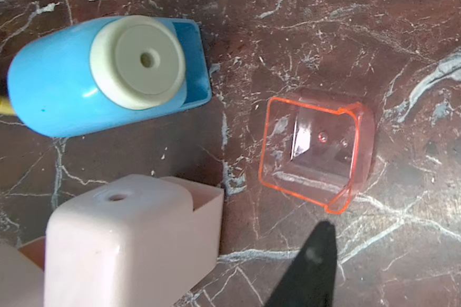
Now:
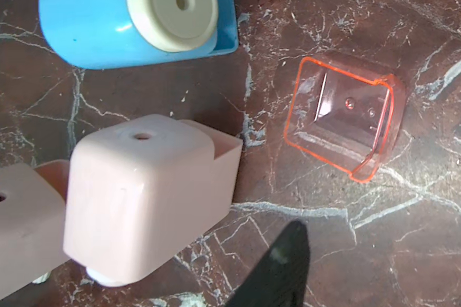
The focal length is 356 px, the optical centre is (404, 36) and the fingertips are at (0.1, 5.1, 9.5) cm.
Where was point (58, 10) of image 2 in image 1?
[26, 84]
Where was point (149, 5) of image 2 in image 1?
[113, 67]
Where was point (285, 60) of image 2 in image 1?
[257, 103]
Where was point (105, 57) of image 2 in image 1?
[75, 123]
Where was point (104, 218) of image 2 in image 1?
[81, 286]
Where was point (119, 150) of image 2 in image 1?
[94, 214]
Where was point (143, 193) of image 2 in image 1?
[120, 254]
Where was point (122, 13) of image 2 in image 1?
[87, 79]
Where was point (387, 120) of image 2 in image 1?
[359, 148]
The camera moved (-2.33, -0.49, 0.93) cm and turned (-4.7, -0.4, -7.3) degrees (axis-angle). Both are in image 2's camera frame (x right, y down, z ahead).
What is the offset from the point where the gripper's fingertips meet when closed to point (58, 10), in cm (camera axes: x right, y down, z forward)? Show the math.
Match in image 1: (26, 84)
Lens distortion: small
Corrected for the turn = (26, 84) rotated by (4.7, 0.4, 7.3) degrees = (31, 7)
Disparity in x = 31 - 58 = -27 px
Pixels from centre = 31 - 404 = -373 px
Depth = (focal length * move right - pixels from centre * move ahead) / disparity = (356 * (-2.33) - (-373) * 0.93) / (-27) = (-829.48 - (-346.89)) / (-27) = -482.59 / (-27) = 17.9 cm
Right of the camera = (x - centre x) * depth / focal length = (58 - 404) * 17.9 / 356 = -17.4 cm
Down from the camera = (y - centre y) * depth / focal length = (10 - 36) * 17.9 / 356 = -1.3 cm
From the fingertips = (right, down, depth) - fingertips = (-17.4, -1.3, 17.9) - (0.1, 5.1, 9.5) = (-17.5, -6.4, 8.4) cm
If I closed now, would that point be between the fingertips? no
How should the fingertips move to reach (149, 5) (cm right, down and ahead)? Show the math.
Match in image 1: (113, 67)
Lens distortion: small
Corrected for the turn = (113, 67) rotated by (4.7, 0.4, 7.3) degrees = (117, 1)
Disparity in x = 117 - 149 = -32 px
Pixels from centre = 117 - 404 = -287 px
Depth = (focal length * move right - pixels from centre * move ahead) / disparity = (356 * (-2.33) - (-287) * 0.93) / (-32) = (-829.48 - (-266.91)) / (-32) = -562.57 / (-32) = 17.6 cm
Right of the camera = (x - centre x) * depth / focal length = (149 - 404) * 17.6 / 356 = -12.6 cm
Down from the camera = (y - centre y) * depth / focal length = (5 - 36) * 17.6 / 356 = -1.5 cm
From the fingertips = (right, down, depth) - fingertips = (-12.6, -1.5, 17.6) - (0.1, 5.1, 9.5) = (-12.7, -6.6, 8.1) cm
If I closed now, would that point be between the fingertips? no
